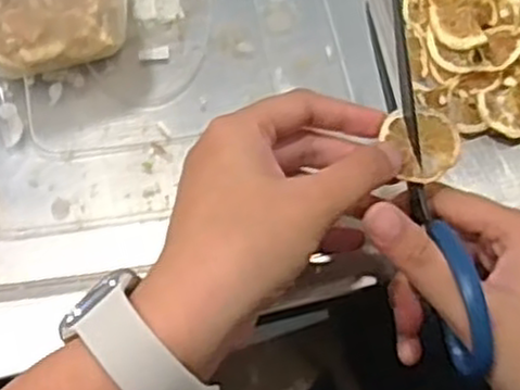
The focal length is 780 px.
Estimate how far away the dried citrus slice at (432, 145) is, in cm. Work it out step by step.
Endpoints: (380, 142), (461, 142)
True span ≈ 3.7 cm
Apparent span = 461 − 380 = 81 px
Distance = focal length × true span ÷ apparent span = 780 × 3.7 ÷ 81 = 35.6 cm
